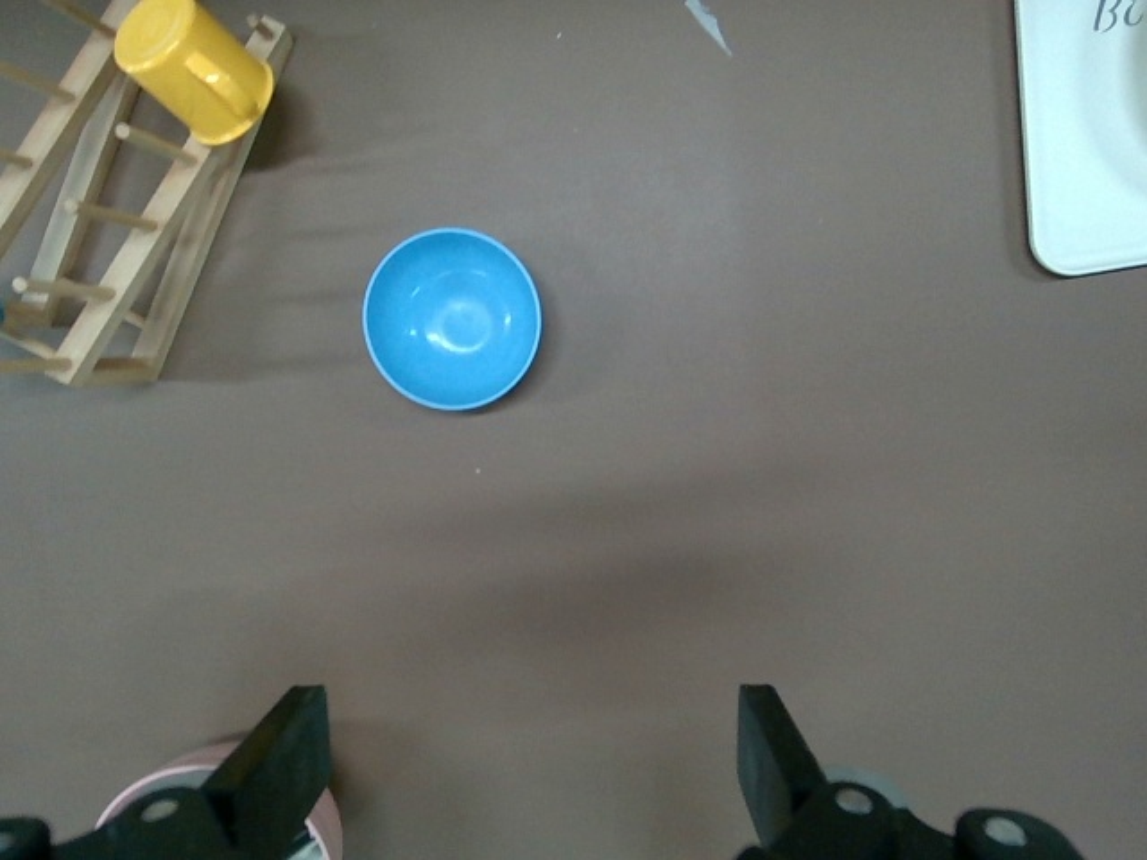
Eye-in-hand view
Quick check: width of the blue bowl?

about 5.3 inches

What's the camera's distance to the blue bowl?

about 22.1 inches

